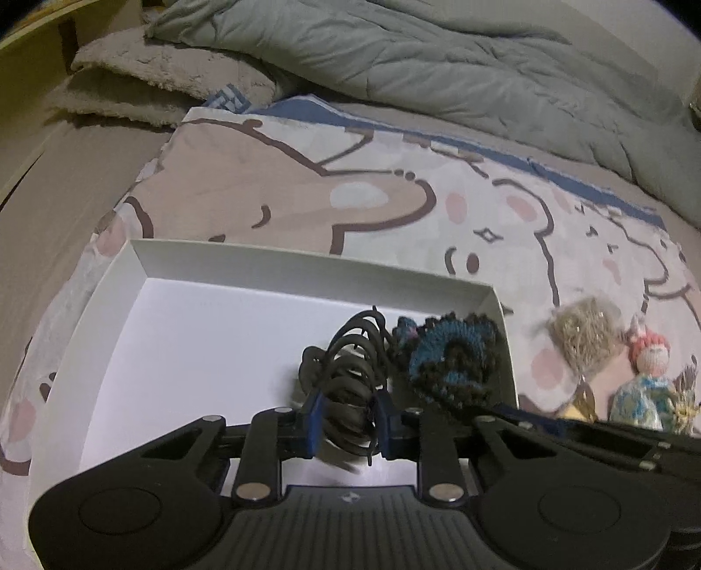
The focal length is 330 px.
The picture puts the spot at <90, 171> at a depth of 345 mm.
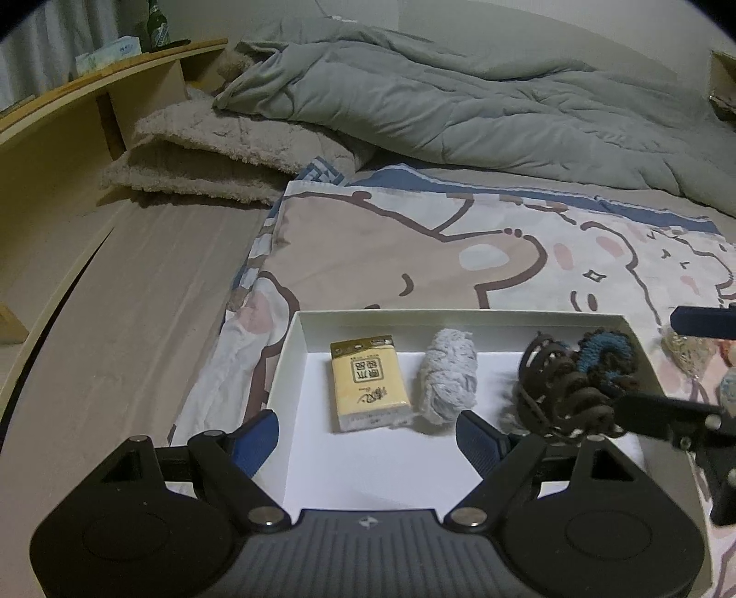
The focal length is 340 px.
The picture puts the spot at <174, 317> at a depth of 359 mm.
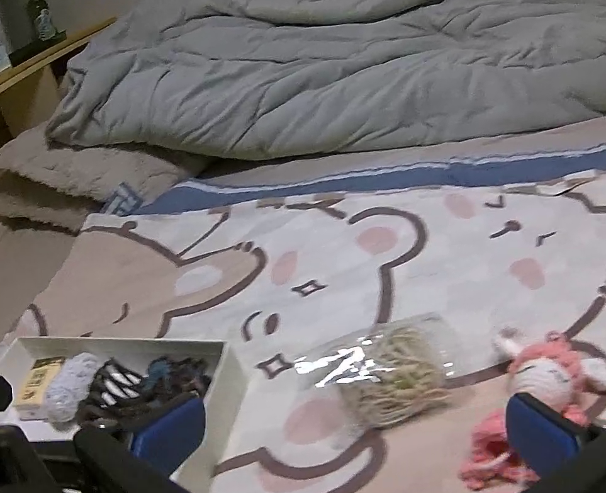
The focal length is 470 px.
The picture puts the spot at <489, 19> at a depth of 769 mm.
